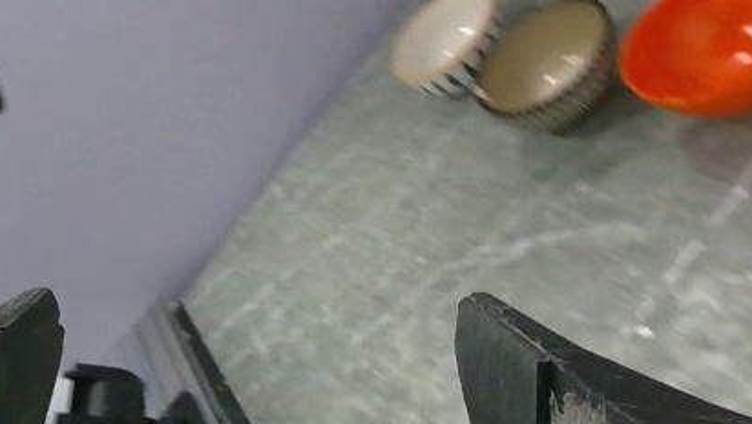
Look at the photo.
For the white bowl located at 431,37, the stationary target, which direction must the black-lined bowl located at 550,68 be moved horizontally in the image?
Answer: left
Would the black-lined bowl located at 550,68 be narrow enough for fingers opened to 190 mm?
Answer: yes
